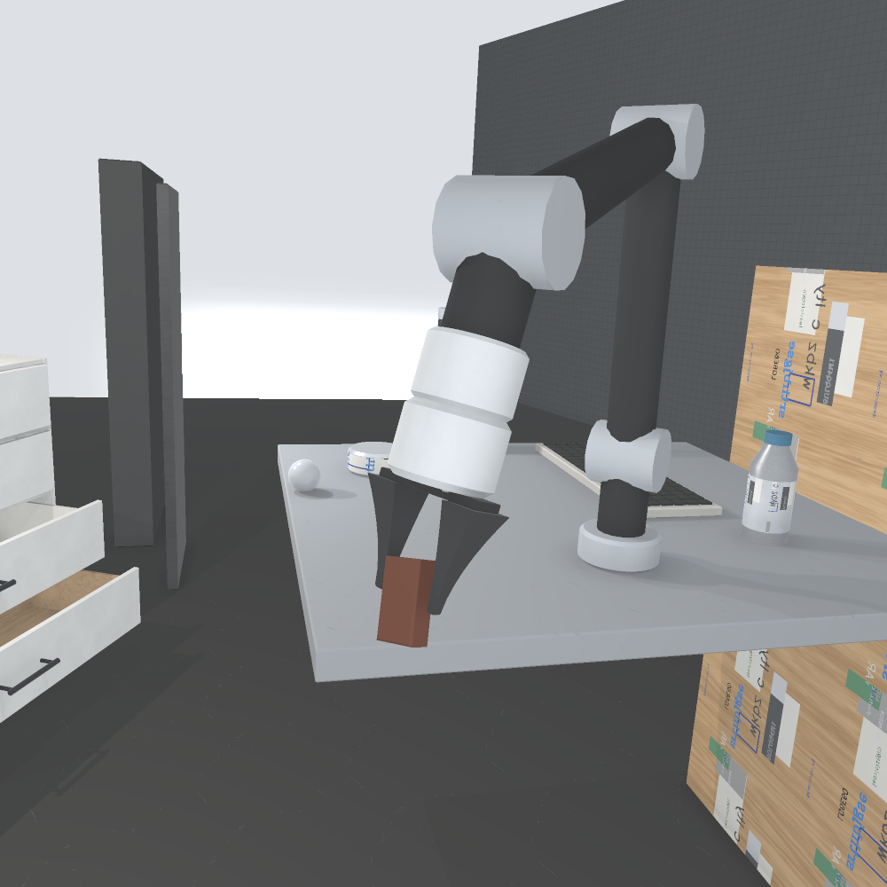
nearest to cam (the bottle @ (770,491)|the block @ (405,601)): The block
distance from the can @ (368,458) to the ball @ (304,474): 4.8 inches
farthest of the can @ (368,458) and the spot at (427,597): The can @ (368,458)
closer to viewer the ball @ (304,474) vs the spot at (555,622): The spot at (555,622)
the spot at (865,472) camera distance: 48.3 inches
the spot at (223,514)-the spot at (482,524) closer to camera: The spot at (482,524)
